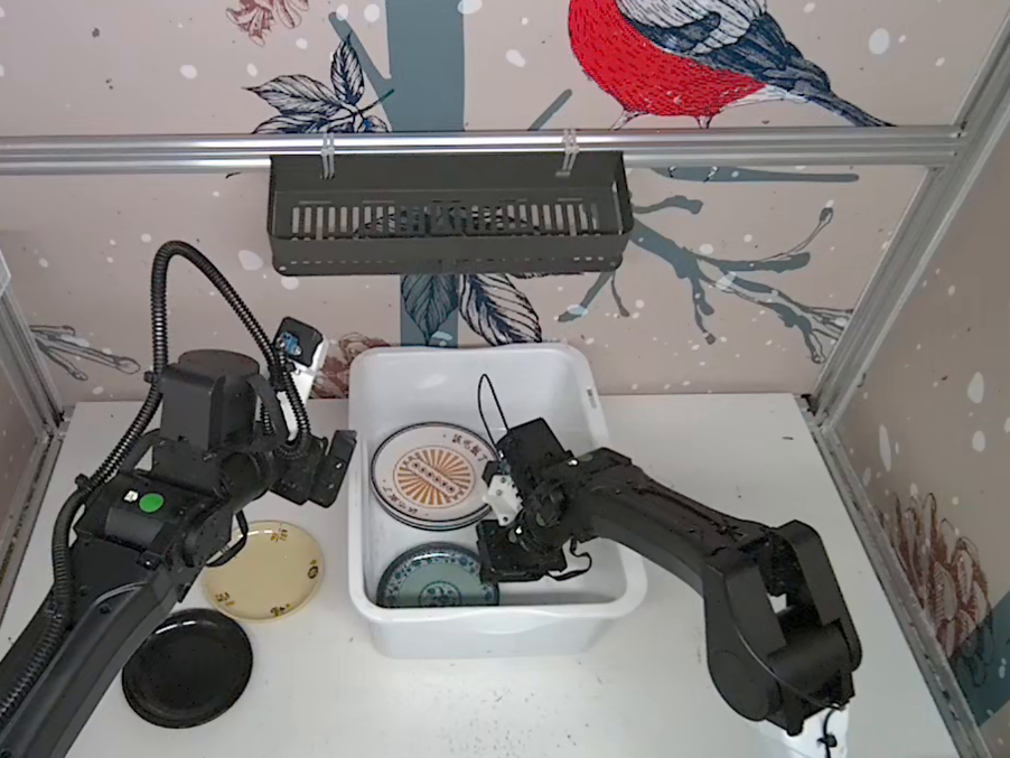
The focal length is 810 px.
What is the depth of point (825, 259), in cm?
107.9
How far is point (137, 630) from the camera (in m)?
0.51
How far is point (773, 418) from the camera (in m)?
1.22
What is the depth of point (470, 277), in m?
1.12
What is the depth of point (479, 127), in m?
0.95
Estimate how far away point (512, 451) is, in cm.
87.3
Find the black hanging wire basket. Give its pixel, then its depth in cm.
(373, 214), 108.1 cm
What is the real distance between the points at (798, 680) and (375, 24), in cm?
76.5
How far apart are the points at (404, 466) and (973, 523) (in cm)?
71.3
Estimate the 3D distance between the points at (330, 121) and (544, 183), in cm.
26.0
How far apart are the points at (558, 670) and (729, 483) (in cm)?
39.6
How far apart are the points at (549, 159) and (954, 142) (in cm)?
46.1
